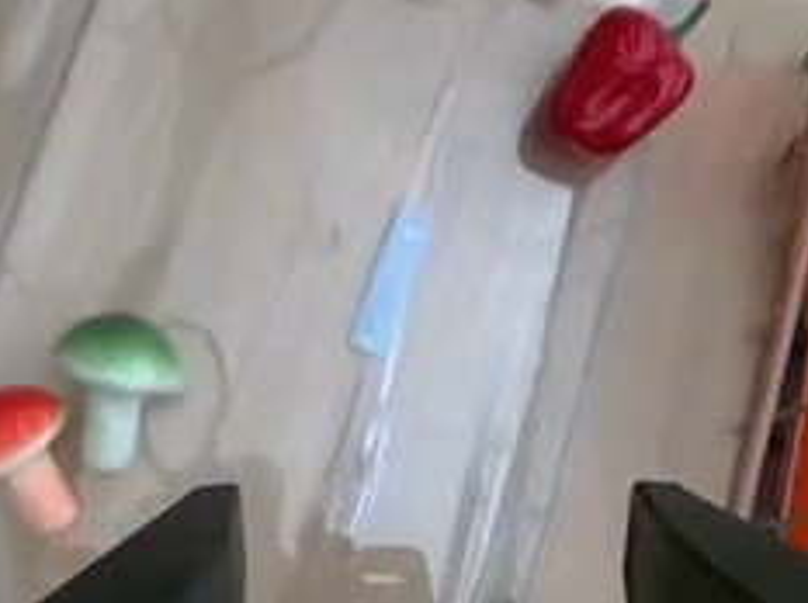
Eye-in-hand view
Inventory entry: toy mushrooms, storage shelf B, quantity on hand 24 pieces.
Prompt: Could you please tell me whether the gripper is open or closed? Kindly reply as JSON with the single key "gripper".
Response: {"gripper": "open"}

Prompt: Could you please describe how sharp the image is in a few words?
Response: Rather soft and blurry

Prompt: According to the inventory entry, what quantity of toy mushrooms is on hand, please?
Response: 24 pieces

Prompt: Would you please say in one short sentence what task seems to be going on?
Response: A gripper seems to be getting ready to pick up one of the items lying on the surface.

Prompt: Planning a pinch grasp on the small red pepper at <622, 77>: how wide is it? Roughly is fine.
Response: 37 mm

